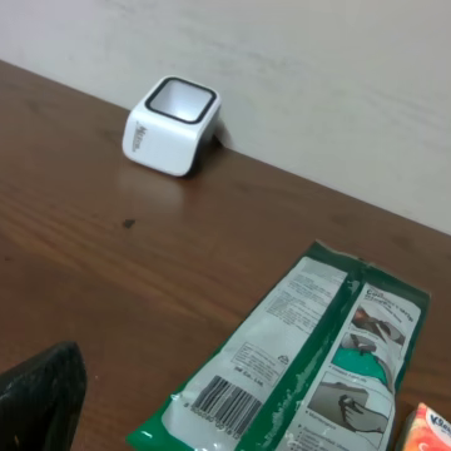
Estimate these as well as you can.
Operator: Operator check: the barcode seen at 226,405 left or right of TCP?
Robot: Left.
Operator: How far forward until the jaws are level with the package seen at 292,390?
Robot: About 133 mm.
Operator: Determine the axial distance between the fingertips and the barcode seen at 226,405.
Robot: About 111 mm.
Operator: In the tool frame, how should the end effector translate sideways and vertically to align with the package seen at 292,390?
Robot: Right: 6 mm, down: 147 mm.
